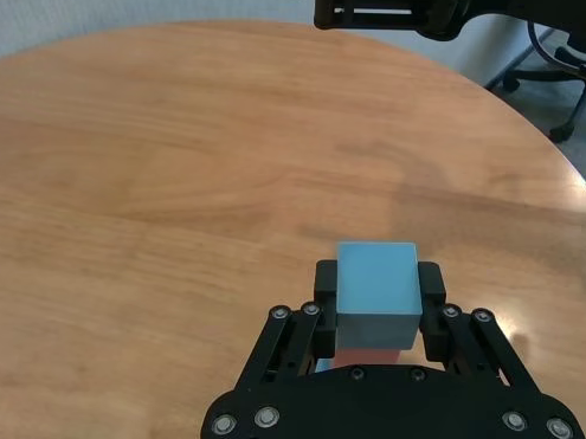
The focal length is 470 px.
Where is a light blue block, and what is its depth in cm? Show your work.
Pixel: (379, 308)
Endpoints: (378, 241), (378, 348)
Size in pixels = 348 - 241 = 107 px
Physical size ≈ 3.9 cm
Depth = focal length · physical size / size in pixels = 470 · 3.9 / 107 = 17.1 cm
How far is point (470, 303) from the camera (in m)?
0.27
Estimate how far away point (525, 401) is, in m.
0.10
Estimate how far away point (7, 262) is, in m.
0.28
